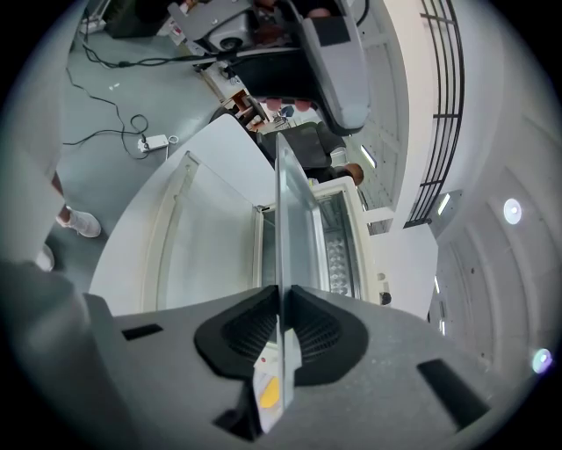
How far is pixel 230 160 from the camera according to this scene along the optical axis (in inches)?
12.65

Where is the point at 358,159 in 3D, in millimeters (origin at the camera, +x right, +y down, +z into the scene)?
(2825, -2256, 4240)

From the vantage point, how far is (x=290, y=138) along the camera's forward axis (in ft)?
3.276

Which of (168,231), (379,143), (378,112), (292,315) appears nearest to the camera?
(292,315)

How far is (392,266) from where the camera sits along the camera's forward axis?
2.700 meters

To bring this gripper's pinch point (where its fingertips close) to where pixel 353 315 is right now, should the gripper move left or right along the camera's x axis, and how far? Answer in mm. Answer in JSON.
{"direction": "right", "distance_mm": 44}

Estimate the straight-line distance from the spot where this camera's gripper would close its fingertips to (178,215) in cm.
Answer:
15.0

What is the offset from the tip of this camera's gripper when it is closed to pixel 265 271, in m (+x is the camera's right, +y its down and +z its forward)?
(-0.035, 0.075, 0.214)

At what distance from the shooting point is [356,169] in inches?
37.86

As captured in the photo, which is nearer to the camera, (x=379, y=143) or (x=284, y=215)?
(x=284, y=215)

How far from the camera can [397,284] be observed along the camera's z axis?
2409 millimetres

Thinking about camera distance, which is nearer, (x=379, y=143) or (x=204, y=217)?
(x=204, y=217)

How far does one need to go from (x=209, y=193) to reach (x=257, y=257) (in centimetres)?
18.2

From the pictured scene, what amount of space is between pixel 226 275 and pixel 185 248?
0.099m

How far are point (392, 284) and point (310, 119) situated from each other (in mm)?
5787

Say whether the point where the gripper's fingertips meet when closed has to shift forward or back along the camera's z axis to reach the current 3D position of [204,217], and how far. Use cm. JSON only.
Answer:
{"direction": "forward", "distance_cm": 11.0}

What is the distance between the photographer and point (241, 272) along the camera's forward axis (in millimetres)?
272

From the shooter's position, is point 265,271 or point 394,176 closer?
point 265,271

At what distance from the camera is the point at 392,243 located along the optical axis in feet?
9.864

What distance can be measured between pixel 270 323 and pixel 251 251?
0.742ft

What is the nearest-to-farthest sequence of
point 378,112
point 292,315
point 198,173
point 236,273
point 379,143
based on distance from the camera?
point 292,315
point 198,173
point 236,273
point 378,112
point 379,143

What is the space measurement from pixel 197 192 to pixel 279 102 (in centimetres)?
19.5

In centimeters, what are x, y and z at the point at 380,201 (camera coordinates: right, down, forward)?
(319.0, -61.1, 369.1)

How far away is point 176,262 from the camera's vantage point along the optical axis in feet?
0.536

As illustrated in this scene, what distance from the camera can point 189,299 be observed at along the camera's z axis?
0.547 feet

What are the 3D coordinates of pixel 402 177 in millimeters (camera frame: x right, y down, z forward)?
(2329, -824, 1968)

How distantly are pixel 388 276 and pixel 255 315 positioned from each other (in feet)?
12.828
